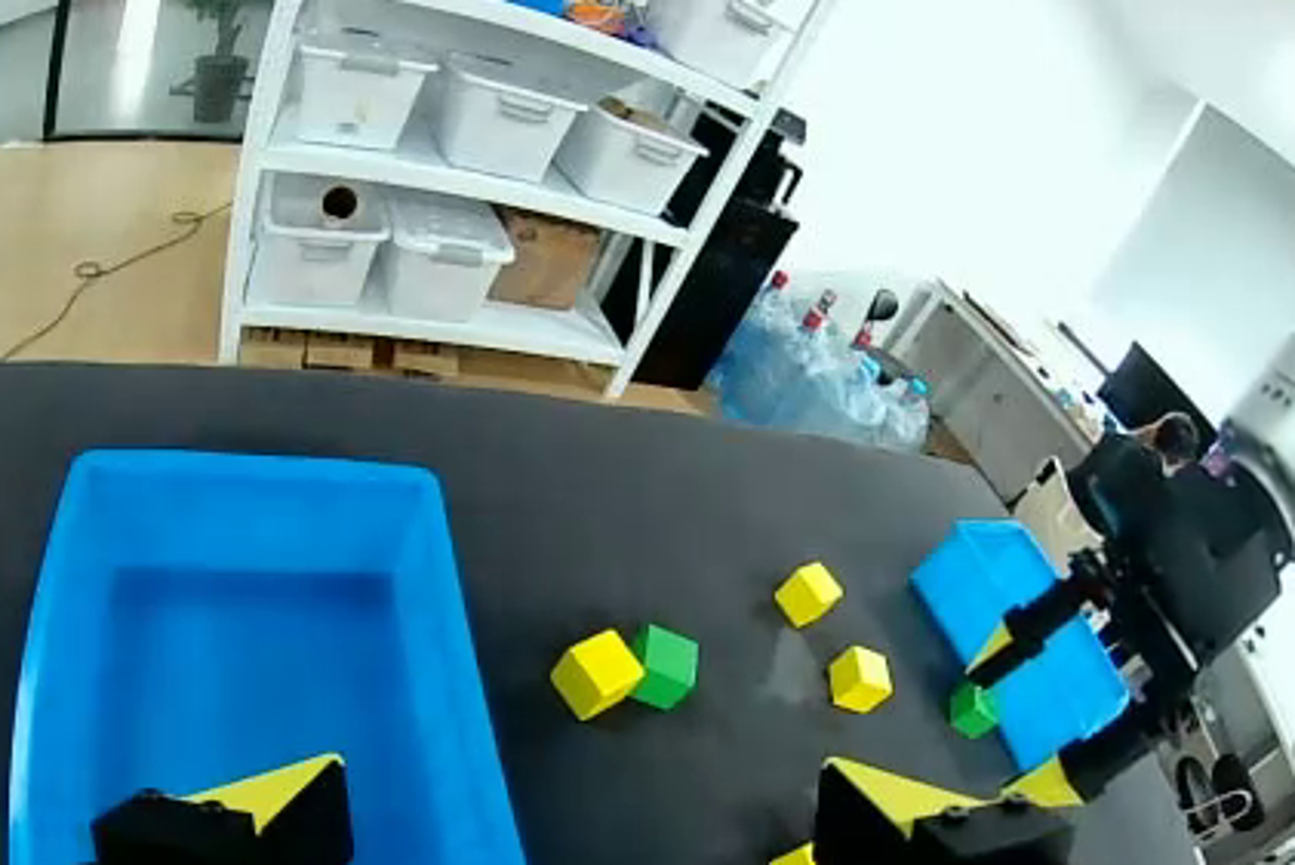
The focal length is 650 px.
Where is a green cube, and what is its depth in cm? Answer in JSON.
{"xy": [669, 657], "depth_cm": 33.5}
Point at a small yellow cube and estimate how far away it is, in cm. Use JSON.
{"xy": [862, 678], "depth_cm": 38.2}
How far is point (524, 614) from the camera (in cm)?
35.0
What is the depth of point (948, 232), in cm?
228.3
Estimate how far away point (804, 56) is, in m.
1.184
